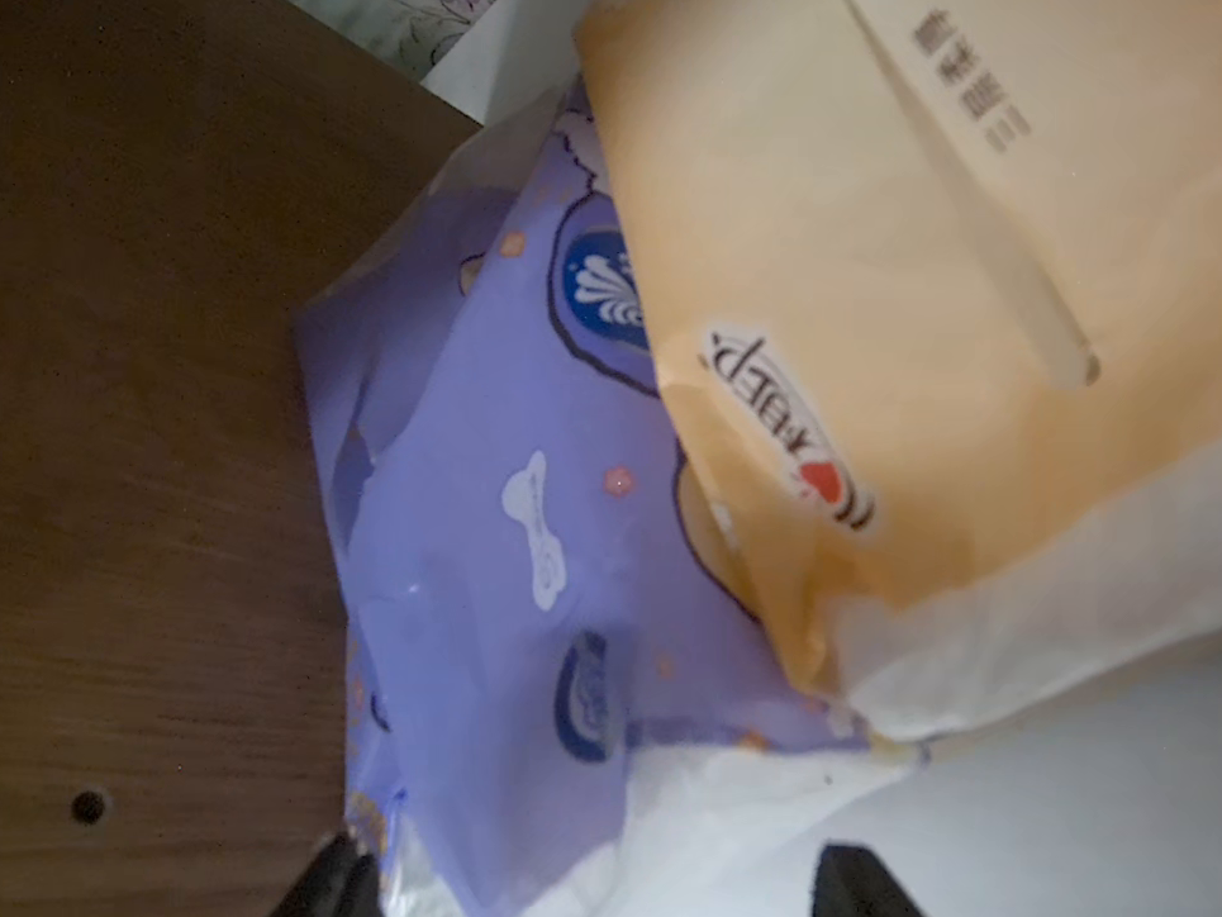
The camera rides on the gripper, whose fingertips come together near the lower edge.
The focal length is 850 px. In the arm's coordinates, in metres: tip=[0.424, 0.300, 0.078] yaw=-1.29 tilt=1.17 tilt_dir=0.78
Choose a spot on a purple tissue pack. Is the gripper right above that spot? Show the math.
Purple tissue pack: pixel (513, 507)
Where the gripper would land: (603, 894)
Offset right in the image ≈ -0.007 m
Offset up in the image ≈ 0.044 m
Image right, in the arm's axes = (cos(yaw), sin(yaw)) = (cos(-1.29), sin(-1.29)) = (0.277, -0.961)
Image up, in the arm's axes = (-sin(yaw), cos(yaw)) = (0.961, 0.277)
Move = offset right × image right + offset up × image up = -0.007 × (0.277, -0.961) + 0.044 × (0.961, 0.277) = (0.040, 0.019) m
Target = tip + move = (0.424, 0.300) + (0.040, 0.019) = (0.464, 0.319) m
Distance to move = √(0.040² + 0.019²) = 0.044 m
Lined up (within 0.02 m)? 0.044 ≥ 0.02, so no
